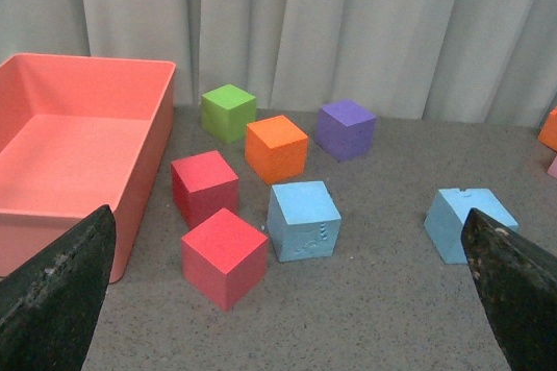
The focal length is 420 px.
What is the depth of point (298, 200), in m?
0.440
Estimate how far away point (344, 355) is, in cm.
36.3
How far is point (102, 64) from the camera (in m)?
0.613
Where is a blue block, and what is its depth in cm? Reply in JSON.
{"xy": [304, 217], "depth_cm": 42.0}
